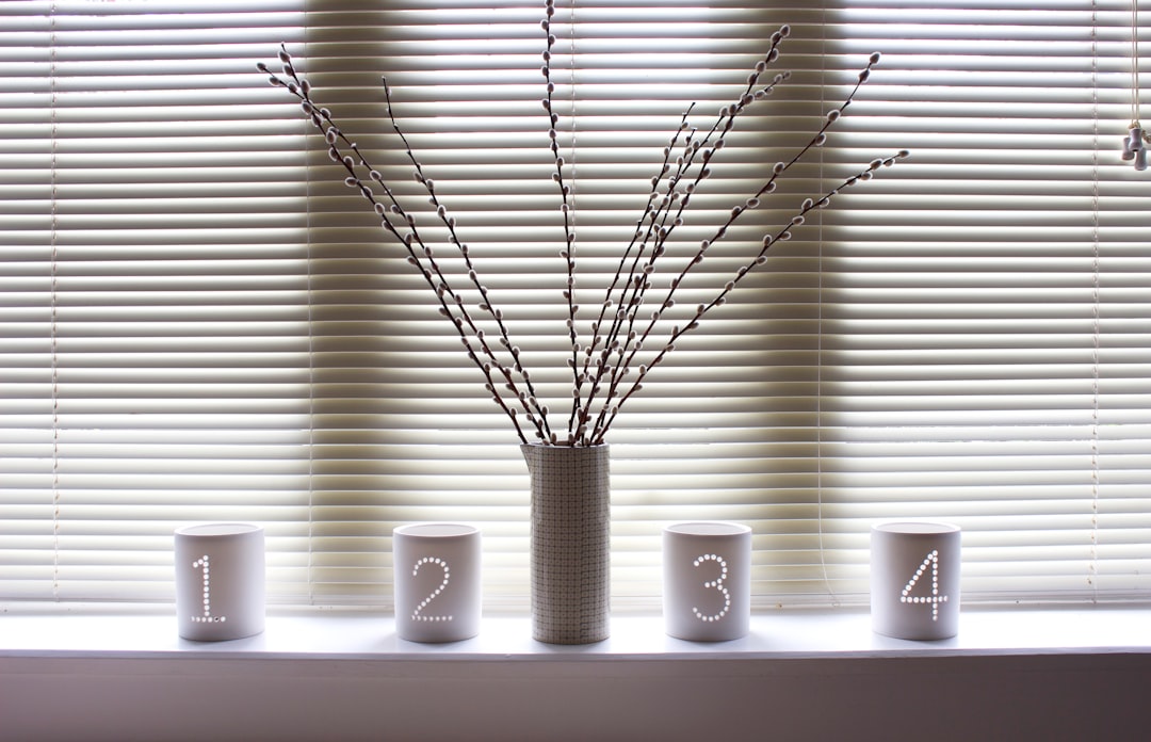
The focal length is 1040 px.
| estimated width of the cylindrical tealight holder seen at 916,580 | 76 millimeters. |
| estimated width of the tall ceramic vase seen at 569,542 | 66 millimeters. |
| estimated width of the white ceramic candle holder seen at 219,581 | 76 millimeters. |
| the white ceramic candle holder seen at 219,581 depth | 915 millimeters. |
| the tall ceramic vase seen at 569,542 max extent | 169 millimeters. |
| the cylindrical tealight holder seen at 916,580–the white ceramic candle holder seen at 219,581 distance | 611 millimeters. |
